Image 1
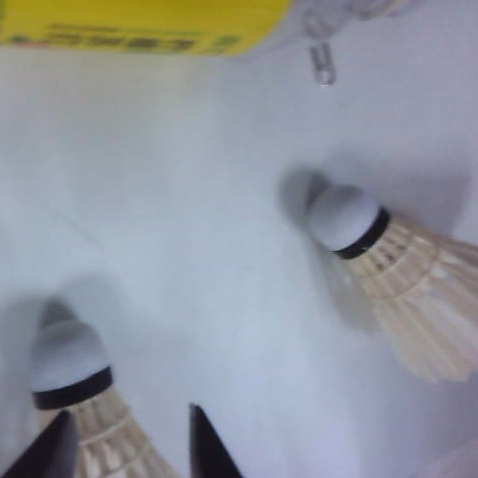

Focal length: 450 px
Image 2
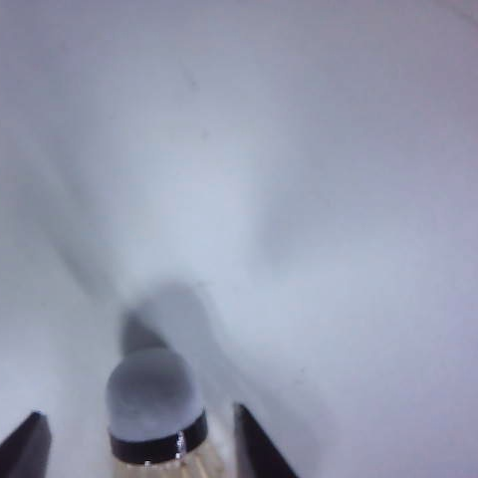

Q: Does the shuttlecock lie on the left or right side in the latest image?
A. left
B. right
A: A
